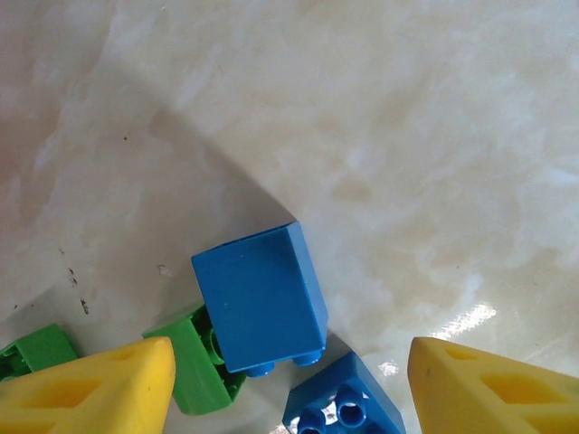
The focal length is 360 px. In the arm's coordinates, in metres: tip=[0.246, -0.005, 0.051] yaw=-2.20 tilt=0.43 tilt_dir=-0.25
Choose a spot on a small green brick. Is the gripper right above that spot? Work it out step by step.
Small green brick: pixel (205, 389)
Where the gripper would land: (298, 337)
Offset right in the picture ≈ -0.030 m
Offset up in the picture ≈ -0.018 m
Picture right, in the arm's axes = (cos(yaw), sin(yaw)) = (cos(-2.20), sin(-2.20)) = (-0.589, -0.808)
Picture up, in the arm's axes = (-sin(yaw), cos(yaw)) = (0.808, -0.589)
Move = offset right * picture right + offset up * picture up = -0.030 * (-0.589, -0.808) + (-0.018) * (0.808, -0.589) = (0.003, 0.035) m
New position = tip + move = (0.246, -0.005) + (0.003, 0.035) = (0.249, 0.030) m
Length of the move = sqrt(0.003^2 + 0.035^2) = 0.035 m
Lined up (within 0.02 m)? 0.035 >= 0.02, so no
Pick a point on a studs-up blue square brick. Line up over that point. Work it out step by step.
Studs-up blue square brick: pixel (258, 280)
Where the gripper would land: (298, 337)
Offset right in the picture ≈ -0.012 m
Offset up in the picture ≈ 0.017 m
Picture right, in the arm's axes = (cos(yaw), sin(yaw)) = (cos(-2.20), sin(-2.20)) = (-0.589, -0.808)
Picture up, in the arm's axes = (-sin(yaw), cos(yaw)) = (0.808, -0.589)
Move = offset right * picture right + offset up * picture up = -0.012 * (-0.589, -0.808) + 0.017 * (0.808, -0.589) = (0.021, 0.000) m
New position = tip + move = (0.246, -0.005) + (0.021, 0.000) = (0.267, -0.005) m
Length of the move = sqrt(0.021^2 + 0.000^2) = 0.021 m
Lined up to begin with (within 0.02 m)? 0.021 >= 0.02, so no
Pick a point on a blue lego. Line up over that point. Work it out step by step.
Blue lego: pixel (342, 400)
Where the gripper would land: (298, 337)
Offset right in the picture ≈ 0.013 m
Offset up in the picture ≈ -0.023 m
Picture right, in the arm's axes = (cos(yaw), sin(yaw)) = (cos(-2.20), sin(-2.20)) = (-0.589, -0.808)
Picture up, in the arm's axes = (-sin(yaw), cos(yaw)) = (0.808, -0.589)
Move = offset right * picture right + offset up * picture up = 0.013 * (-0.589, -0.808) + (-0.023) * (0.808, -0.589) = (-0.026, 0.003) m
New position = tip + move = (0.246, -0.005) + (-0.026, 0.003) = (0.220, -0.002) m
Length of the move = sqrt((-0.026)^2 + 0.003^2) = 0.026 m
Lined up to begin with (within 0.02 m)? 0.026 >= 0.02, so no
